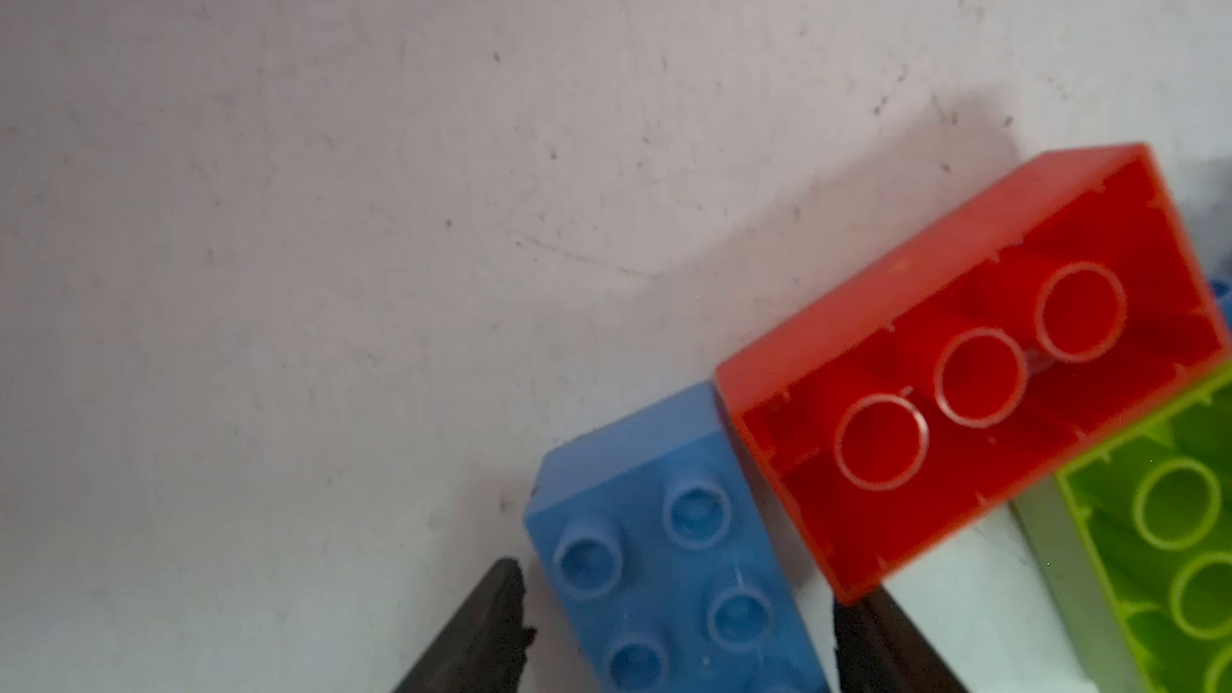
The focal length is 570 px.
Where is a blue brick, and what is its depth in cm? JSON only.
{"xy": [641, 512], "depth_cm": 7.9}
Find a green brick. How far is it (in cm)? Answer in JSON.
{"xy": [1166, 527], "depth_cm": 8.6}
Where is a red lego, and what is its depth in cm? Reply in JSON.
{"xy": [1008, 340], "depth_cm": 7.7}
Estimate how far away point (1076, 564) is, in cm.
8.7
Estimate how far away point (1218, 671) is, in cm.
8.8
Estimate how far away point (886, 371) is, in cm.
8.1
